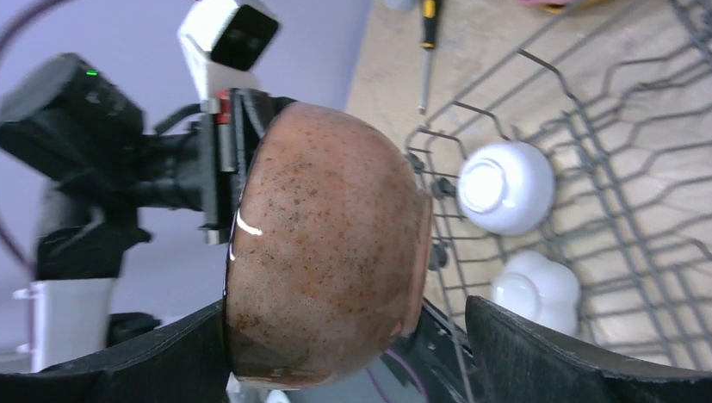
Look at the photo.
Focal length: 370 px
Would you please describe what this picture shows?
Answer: A brown speckled bowl is held up in front of the camera by a robotic arm, with a wire dish rack holding white dishes and a screwdriver on the table behind it.
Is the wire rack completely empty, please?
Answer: No, it holds white dishes.
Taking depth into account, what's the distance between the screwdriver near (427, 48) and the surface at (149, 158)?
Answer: 43.8 centimetres
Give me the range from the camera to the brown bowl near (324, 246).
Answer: 12.0 centimetres
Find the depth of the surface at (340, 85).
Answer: 75.9 centimetres
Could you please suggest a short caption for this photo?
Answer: Robot gripper holding a brown bowl
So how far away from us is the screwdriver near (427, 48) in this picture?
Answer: 56.1 centimetres
